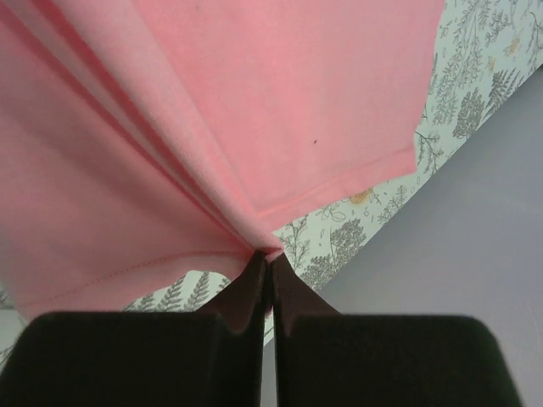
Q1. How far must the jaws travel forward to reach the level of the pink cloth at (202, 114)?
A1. Looks like 0.058 m.

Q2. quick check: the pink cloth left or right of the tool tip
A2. Left!

